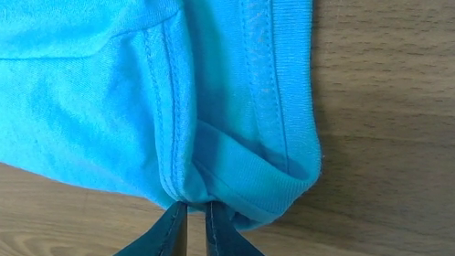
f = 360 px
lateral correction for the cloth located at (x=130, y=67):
Left.
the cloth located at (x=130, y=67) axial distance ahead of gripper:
4cm.
